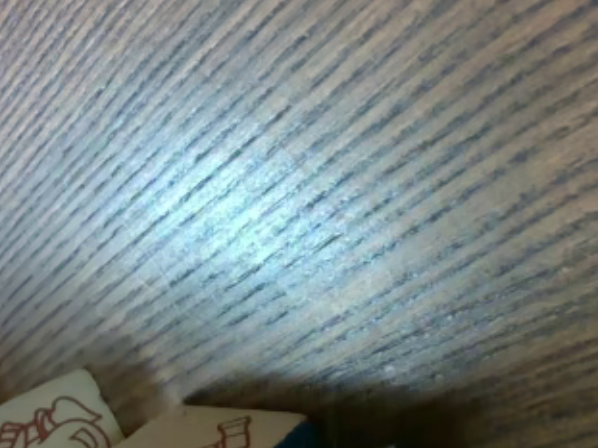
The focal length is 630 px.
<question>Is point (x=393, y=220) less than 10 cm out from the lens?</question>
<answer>Yes.</answer>
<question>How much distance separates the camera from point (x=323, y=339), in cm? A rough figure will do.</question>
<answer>10</answer>
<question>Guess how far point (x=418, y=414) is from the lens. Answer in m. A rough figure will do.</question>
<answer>0.09</answer>
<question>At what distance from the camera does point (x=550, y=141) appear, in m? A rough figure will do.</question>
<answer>0.07</answer>
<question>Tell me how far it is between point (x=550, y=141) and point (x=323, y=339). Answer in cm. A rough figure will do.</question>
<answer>5</answer>
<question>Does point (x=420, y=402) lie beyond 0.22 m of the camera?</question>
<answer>No.</answer>
